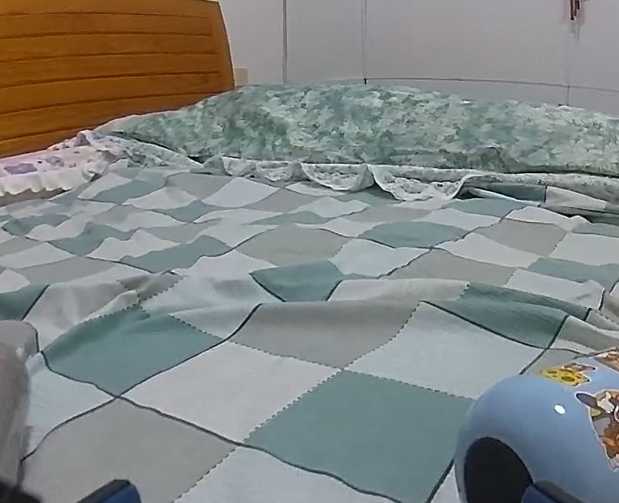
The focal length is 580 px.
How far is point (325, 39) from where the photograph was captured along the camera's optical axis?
2.451 meters

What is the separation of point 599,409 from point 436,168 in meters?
0.837

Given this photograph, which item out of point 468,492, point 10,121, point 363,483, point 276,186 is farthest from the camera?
point 10,121

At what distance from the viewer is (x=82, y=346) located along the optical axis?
40.5 centimetres

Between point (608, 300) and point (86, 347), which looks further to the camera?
point (608, 300)

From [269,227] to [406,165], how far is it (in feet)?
1.263

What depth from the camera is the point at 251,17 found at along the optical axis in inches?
94.38

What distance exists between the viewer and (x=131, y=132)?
4.572 feet

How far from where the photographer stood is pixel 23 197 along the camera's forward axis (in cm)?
112.9

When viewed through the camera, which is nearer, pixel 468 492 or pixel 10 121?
pixel 468 492

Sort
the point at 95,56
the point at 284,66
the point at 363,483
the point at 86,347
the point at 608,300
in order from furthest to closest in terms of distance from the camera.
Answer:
the point at 284,66, the point at 95,56, the point at 608,300, the point at 86,347, the point at 363,483

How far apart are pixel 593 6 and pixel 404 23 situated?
0.757 metres

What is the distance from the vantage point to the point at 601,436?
0.162 m

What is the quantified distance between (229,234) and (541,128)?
57.8 centimetres

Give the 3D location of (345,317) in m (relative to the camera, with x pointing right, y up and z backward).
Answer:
(0.027, -0.049, -0.433)

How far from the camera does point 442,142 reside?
3.380 feet

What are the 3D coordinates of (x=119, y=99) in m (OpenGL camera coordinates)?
(-0.627, 0.523, -1.829)

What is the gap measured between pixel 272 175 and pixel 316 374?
2.448 ft

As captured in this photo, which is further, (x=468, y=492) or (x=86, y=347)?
(x=86, y=347)

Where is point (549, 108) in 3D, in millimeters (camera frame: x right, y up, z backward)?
(430, 274, -981)

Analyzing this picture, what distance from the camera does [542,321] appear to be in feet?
1.345

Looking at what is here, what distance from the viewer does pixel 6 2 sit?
145.1 centimetres

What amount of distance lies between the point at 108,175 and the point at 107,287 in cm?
72.6
